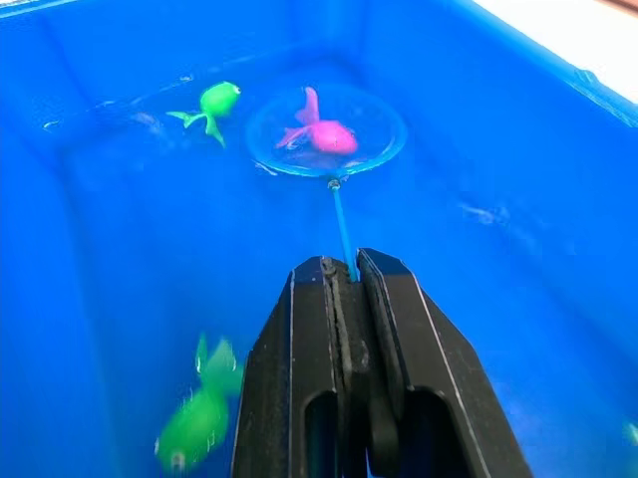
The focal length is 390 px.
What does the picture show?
A black gripper holds a small blue net by its handle over a blue tub with colorful toy fish in it.
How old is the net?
Can't tell from the photo.
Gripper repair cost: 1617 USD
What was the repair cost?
1617 USD
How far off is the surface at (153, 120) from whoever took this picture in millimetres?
213 millimetres
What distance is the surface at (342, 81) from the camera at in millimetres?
227 millimetres
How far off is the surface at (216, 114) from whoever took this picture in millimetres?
210 millimetres
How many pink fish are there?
There is one pink fish.
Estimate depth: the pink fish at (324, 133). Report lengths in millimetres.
180 millimetres
